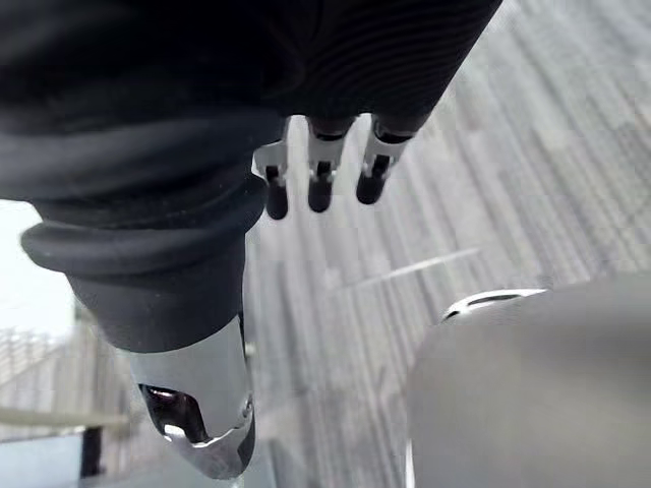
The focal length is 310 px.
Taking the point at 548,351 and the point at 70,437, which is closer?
the point at 548,351

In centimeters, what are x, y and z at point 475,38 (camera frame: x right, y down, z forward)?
(3.7, -5.1, 7.1)

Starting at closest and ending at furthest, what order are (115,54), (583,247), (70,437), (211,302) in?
(115,54) < (211,302) < (583,247) < (70,437)

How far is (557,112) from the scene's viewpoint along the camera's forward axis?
0.63 meters

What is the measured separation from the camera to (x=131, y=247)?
51 millimetres

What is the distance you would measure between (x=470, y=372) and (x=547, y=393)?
4.0cm

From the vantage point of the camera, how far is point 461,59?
3.08 inches

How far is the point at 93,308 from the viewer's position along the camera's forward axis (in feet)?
0.20

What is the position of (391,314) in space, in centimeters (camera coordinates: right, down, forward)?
(15.5, 12.3, 64.6)

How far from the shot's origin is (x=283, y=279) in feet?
2.62

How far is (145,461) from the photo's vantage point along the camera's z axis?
762mm

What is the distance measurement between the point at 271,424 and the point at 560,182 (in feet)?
2.52

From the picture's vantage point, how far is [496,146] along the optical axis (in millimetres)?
667

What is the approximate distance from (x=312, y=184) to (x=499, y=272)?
540 mm

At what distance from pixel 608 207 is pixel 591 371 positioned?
568mm

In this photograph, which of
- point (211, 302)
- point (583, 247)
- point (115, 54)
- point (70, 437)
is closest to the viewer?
point (115, 54)

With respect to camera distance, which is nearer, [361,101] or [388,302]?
[361,101]

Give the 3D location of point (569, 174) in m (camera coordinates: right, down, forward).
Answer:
(0.482, -0.157, 0.586)

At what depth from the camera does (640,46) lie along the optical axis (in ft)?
1.95

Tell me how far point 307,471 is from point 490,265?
1.772 ft

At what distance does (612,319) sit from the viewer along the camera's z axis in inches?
6.52

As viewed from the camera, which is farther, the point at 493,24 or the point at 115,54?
the point at 493,24

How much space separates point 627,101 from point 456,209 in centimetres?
36.9
